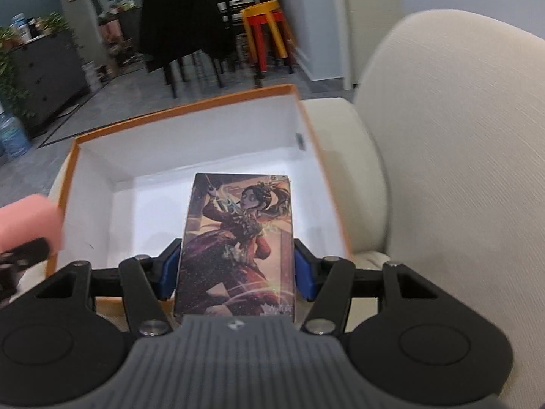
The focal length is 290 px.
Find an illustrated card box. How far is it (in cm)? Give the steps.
Pixel: (237, 251)
Opposite edges: (182, 246), (293, 244)
Size in the image = √((293 - 182)² + (246 - 244)²) = 111 px
Actual size ≈ 4.6 cm
Distance = focal length · actual size / size in the image = 290 · 4.6 / 111 = 12.0 cm
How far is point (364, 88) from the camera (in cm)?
43.8
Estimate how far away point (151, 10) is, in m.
1.68
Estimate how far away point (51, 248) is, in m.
0.18
